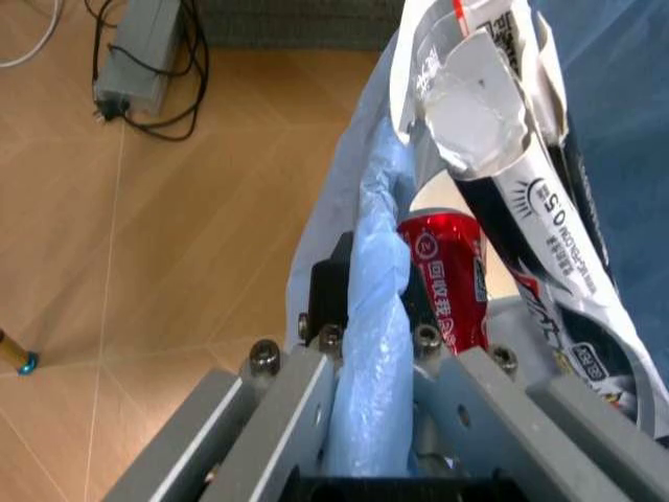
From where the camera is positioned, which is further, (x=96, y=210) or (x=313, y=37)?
(x=313, y=37)

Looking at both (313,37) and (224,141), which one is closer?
(224,141)

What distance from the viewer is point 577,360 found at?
0.118 metres

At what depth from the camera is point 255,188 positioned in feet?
2.598

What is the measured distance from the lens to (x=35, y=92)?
0.799 m

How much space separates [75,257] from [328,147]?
58.0 cm

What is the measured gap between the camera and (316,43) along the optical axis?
0.942m

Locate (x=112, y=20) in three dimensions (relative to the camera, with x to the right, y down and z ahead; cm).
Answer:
(-58.7, -46.0, 88.9)

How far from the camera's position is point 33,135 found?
0.765m

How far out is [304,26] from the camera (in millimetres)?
905

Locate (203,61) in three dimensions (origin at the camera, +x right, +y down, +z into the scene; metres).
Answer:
(-0.344, -0.376, 0.886)

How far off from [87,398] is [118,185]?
1.122 ft

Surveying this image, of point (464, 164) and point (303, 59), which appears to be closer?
point (464, 164)

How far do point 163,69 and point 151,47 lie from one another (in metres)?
0.055

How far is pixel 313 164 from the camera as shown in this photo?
832 mm

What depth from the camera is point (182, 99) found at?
2.764 ft
